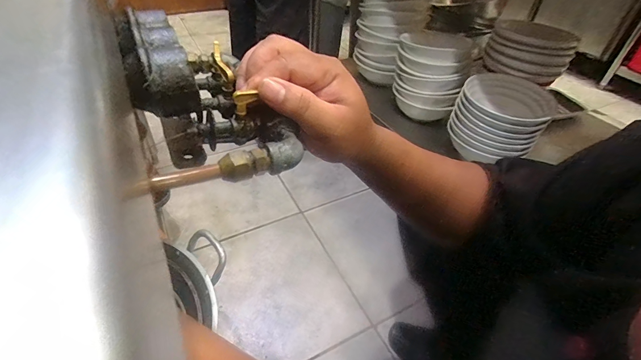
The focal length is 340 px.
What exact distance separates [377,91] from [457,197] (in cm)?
105.2

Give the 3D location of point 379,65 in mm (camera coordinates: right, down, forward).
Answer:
(213, -414, 1212)

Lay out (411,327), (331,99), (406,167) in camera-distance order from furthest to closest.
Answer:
1. (411,327)
2. (406,167)
3. (331,99)

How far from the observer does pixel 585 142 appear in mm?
1044

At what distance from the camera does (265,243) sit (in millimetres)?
977

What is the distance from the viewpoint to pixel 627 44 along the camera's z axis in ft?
5.038

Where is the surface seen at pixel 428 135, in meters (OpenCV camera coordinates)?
(0.352, -0.144, 1.094)

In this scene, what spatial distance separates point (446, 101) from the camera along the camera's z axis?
103.0cm

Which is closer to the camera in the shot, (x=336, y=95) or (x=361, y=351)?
(x=336, y=95)

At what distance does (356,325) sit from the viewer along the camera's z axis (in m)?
0.818

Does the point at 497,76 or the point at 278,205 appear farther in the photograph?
the point at 278,205

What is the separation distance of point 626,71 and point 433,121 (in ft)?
4.291

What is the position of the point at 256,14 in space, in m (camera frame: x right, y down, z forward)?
(-0.185, -0.476, 0.964)

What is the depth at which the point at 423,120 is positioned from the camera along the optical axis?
3.640ft

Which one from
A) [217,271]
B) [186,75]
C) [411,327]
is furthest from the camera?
[411,327]

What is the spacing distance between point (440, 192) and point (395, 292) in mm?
619

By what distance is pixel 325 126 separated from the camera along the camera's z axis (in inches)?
9.36

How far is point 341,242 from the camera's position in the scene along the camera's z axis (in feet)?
3.251

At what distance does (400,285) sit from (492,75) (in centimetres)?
62.3

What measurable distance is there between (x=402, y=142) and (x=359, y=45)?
1017 millimetres

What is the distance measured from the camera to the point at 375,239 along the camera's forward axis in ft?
3.260

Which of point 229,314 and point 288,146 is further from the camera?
point 229,314

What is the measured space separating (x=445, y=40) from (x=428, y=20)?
0.211 meters
